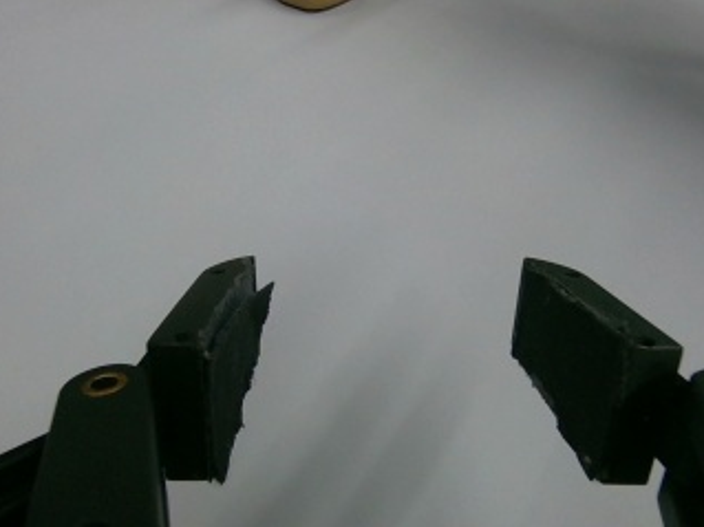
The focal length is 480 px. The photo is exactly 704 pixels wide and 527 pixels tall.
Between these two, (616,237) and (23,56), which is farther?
(23,56)

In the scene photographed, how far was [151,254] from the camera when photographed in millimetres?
219

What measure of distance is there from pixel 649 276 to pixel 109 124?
0.988 feet

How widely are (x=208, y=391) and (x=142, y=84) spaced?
0.278m

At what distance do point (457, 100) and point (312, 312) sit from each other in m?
0.187

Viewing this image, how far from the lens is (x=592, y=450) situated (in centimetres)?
7.8

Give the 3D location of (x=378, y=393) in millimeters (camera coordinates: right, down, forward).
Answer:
(10, 52, 191)

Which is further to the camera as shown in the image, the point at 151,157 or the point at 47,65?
the point at 47,65

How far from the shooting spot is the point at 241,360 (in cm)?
8.6

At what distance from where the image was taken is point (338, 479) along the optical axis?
0.560 feet

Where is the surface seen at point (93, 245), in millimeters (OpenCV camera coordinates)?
(-119, -8, 219)

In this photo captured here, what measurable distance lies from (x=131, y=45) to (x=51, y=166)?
0.119 m

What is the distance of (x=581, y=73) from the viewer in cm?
34.8

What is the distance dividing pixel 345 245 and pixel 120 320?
0.345 feet

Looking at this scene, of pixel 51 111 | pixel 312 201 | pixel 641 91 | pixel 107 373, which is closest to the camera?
pixel 107 373

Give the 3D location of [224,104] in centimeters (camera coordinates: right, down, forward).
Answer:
(-7.7, -9.6, 28.8)

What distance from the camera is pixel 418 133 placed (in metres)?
0.290

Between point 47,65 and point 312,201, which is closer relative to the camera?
point 312,201

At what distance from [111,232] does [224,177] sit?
0.062m

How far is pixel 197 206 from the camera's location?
239mm

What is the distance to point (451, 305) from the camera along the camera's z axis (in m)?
0.220

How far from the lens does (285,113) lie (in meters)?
0.289

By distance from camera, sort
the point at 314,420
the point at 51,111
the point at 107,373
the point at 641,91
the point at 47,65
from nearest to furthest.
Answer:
the point at 107,373 < the point at 314,420 < the point at 51,111 < the point at 47,65 < the point at 641,91
